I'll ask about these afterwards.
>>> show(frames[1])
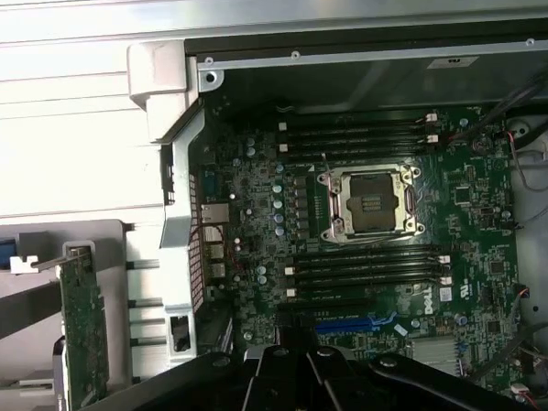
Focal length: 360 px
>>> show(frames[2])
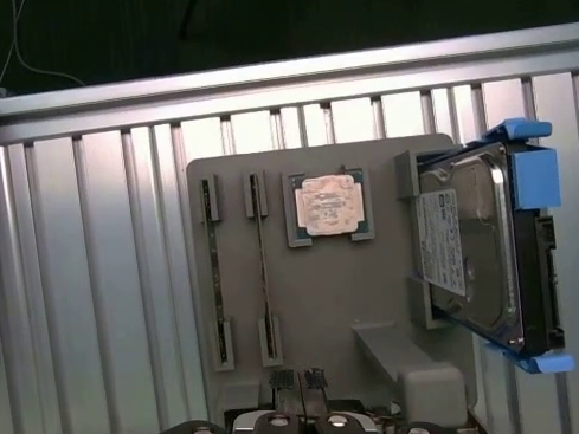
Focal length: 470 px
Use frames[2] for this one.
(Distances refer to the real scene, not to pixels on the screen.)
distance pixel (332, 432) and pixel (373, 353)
20.8 centimeters.

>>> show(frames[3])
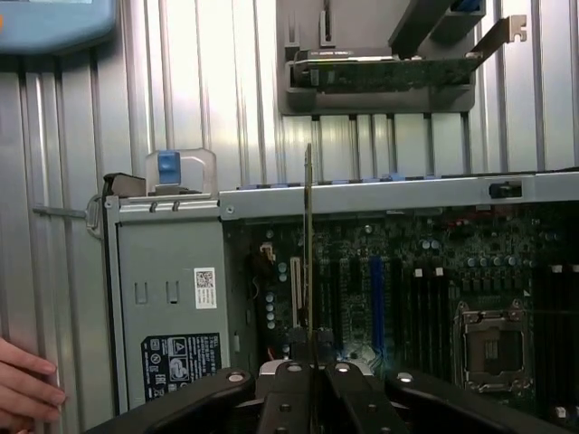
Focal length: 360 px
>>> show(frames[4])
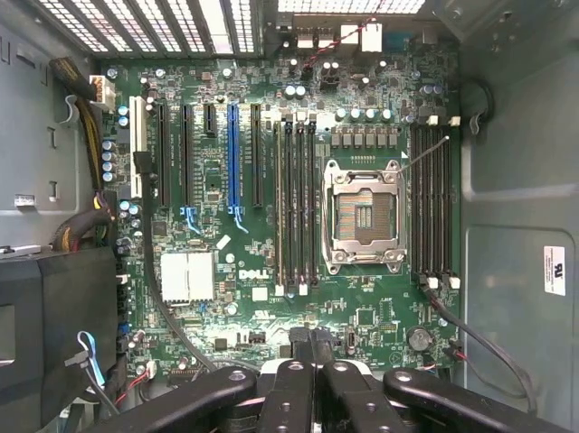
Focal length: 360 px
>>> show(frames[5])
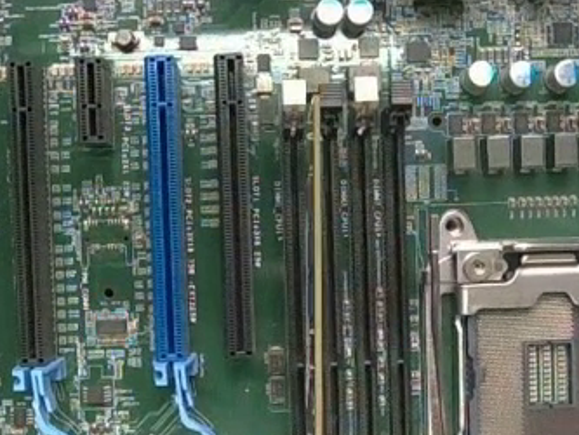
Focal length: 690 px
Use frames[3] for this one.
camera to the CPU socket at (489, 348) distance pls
35.9 centimeters.

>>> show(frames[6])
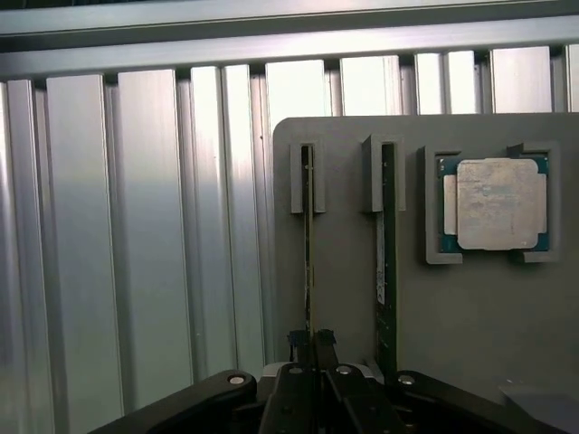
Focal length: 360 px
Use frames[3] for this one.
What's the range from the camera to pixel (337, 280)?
36.4 centimeters.

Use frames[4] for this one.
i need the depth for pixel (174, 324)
31.0 centimeters.

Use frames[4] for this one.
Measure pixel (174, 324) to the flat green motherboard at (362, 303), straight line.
16.9 centimeters.

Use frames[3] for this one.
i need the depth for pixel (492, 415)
8.0 centimeters.

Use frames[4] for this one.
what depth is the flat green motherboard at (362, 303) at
32.8 centimeters.

